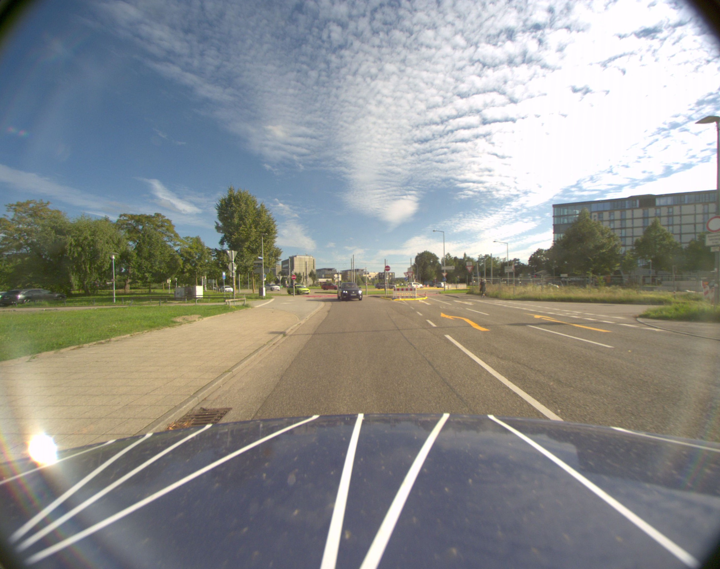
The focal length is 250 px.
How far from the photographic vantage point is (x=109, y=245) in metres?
32.5

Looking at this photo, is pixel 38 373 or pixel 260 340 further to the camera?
pixel 260 340

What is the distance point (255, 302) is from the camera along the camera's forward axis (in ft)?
76.6

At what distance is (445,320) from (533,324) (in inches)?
121

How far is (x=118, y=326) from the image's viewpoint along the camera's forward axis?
8747 mm

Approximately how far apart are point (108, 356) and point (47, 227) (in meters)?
40.3

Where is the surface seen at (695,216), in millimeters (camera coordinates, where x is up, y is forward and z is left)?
(22031, 78381, -103538)

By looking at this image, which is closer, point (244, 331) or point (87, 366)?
point (87, 366)

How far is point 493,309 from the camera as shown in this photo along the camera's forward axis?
48.0ft

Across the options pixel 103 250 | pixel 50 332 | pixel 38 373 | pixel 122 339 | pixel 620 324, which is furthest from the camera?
pixel 103 250

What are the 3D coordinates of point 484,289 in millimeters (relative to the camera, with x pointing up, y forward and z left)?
(-225, 23864, -11649)

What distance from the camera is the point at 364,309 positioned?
15900 mm

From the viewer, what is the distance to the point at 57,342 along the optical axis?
6.19 meters

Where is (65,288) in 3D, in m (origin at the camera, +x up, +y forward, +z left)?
(-0.17, 32.17, 37.67)

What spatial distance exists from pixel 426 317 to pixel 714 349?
7.61 meters

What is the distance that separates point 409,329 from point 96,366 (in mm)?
7904

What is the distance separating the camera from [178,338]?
767 centimetres

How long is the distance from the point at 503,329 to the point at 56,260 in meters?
46.6

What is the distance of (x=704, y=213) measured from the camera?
77.8m

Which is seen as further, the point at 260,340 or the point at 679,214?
the point at 679,214

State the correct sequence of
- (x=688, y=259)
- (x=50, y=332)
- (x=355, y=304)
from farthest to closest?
(x=688, y=259) → (x=355, y=304) → (x=50, y=332)

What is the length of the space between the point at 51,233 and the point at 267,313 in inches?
1417

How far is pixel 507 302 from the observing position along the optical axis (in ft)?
66.7
